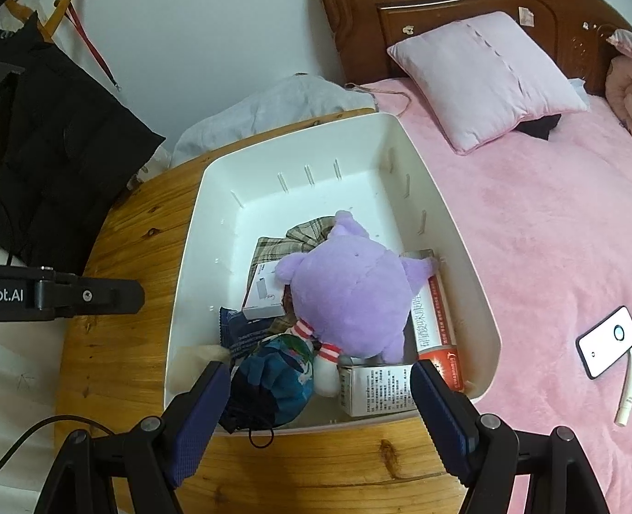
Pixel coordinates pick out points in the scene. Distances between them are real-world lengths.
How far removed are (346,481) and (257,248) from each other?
250mm

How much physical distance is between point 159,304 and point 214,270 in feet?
0.34

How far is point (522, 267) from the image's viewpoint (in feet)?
1.10

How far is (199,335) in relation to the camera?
0.765 feet

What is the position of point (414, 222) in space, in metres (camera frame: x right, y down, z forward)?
(0.101, -0.037, 0.283)

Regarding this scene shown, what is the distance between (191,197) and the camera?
412 millimetres

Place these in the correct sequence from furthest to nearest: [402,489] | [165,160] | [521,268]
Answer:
[165,160], [521,268], [402,489]

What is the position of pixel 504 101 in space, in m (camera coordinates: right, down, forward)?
(0.355, -0.306, 0.394)

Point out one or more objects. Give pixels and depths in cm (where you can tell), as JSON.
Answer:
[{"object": "purple plush", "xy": [354, 294], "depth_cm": 18.7}, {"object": "round wooden table", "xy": [317, 466], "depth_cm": 18.3}, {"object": "white tube", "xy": [629, 387]}, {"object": "blue folded umbrella", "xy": [276, 383], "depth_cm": 15.5}, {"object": "pink bed", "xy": [548, 238], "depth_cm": 34.3}, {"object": "pillow", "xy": [488, 77], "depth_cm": 39.9}]

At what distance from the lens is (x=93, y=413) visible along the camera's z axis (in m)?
0.26

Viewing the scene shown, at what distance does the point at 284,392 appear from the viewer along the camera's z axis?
0.15 metres

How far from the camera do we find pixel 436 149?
49.4 centimetres

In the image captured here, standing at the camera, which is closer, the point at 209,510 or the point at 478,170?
the point at 209,510

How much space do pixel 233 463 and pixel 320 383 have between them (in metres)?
0.13

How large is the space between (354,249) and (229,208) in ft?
0.69

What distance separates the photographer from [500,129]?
434 millimetres

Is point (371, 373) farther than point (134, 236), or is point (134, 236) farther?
point (134, 236)

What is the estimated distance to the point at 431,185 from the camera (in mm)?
223
